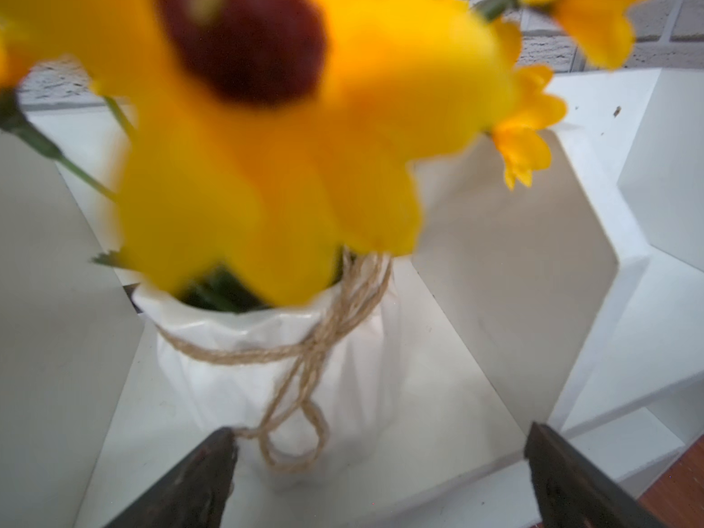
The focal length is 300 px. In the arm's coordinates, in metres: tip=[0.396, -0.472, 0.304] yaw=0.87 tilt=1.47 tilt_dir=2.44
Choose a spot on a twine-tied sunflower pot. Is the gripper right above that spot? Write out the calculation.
Twine-tied sunflower pot: at (257, 361)
Where the gripper would land: (385, 502)
Error right in the picture ≈ -0.038 m
Error up in the picture ≈ 0.010 m
Picture right, in the arm's axes = (cos(yaw), sin(yaw)) = (cos(0.87), sin(0.87)) = (0.645, 0.764)
Picture up, in the arm's axes = (-sin(yaw), cos(yaw)) = (-0.764, 0.645)
Move = error right · picture right + error up · picture up = -0.038 · (0.645, 0.764) + 0.010 · (-0.764, 0.645) = (-0.032, -0.023) m
Target = tip + move = (0.396, -0.472) + (-0.032, -0.023) = (0.364, -0.495) m
Length of the move = √((-0.032)² + (-0.023)²) = 0.039 m
Lined up (within 0.02 m)? 0.039 ≥ 0.02, so no
